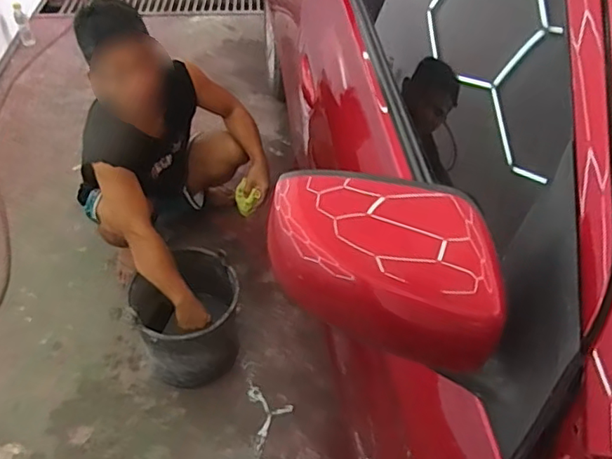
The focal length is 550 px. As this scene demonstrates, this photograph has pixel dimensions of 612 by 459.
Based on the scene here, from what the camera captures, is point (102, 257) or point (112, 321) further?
point (102, 257)

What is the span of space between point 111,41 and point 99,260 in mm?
897

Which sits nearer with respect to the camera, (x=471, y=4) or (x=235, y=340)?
(x=235, y=340)

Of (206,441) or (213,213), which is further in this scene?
(213,213)

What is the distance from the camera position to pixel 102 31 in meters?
1.240

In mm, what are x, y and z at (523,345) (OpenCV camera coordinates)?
(198, 106, 518)

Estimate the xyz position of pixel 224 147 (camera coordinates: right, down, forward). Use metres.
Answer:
(-0.261, -0.262, 1.745)

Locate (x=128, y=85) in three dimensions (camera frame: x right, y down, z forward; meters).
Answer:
(-0.429, -0.347, 1.312)

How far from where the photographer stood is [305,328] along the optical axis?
1690mm

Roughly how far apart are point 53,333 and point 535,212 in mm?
1605

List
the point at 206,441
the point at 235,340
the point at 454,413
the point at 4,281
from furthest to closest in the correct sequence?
1. the point at 4,281
2. the point at 235,340
3. the point at 206,441
4. the point at 454,413

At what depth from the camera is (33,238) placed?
1.957 metres

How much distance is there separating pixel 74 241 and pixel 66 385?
0.560 meters

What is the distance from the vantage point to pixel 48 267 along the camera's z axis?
1866 millimetres

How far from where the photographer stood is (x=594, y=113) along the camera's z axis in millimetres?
498

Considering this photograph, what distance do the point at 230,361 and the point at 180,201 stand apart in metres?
0.651

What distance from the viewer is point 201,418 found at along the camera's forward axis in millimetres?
1504

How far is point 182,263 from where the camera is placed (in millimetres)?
1510

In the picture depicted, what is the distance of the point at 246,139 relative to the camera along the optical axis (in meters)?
1.753

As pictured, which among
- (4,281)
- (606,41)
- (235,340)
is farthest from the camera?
(4,281)

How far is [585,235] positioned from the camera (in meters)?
0.480

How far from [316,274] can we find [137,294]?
3.348 ft

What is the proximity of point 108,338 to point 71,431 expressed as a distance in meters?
0.299
